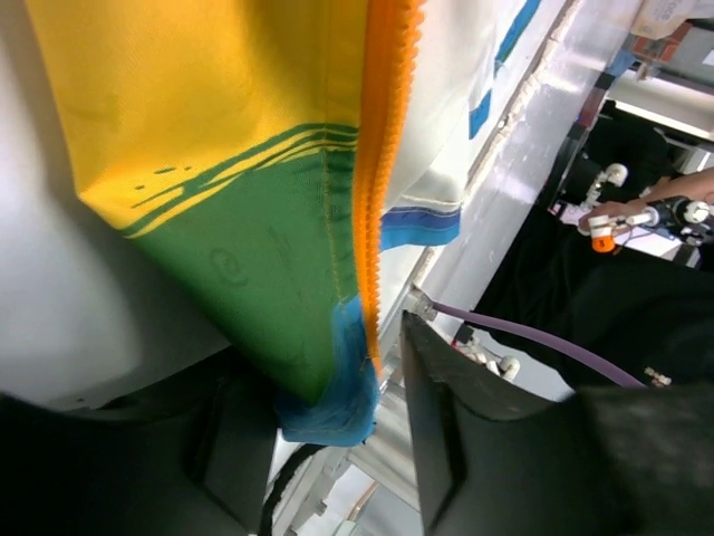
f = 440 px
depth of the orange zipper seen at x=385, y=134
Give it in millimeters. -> 83 millimeters
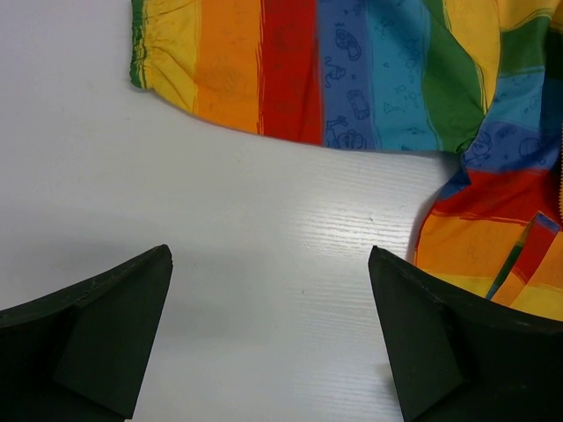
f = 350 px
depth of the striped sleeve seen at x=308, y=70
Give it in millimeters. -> 322 millimeters
